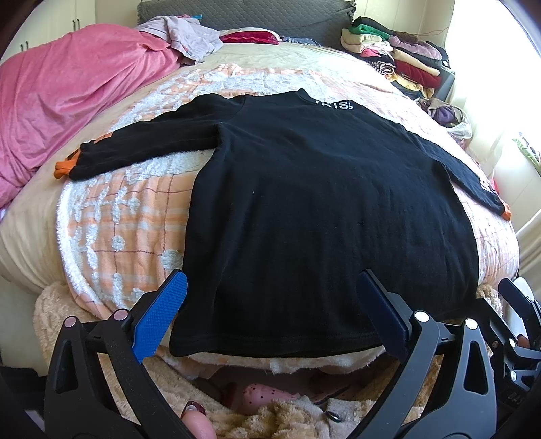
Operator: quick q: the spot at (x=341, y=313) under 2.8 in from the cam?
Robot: No
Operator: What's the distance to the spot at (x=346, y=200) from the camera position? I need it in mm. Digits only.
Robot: 227
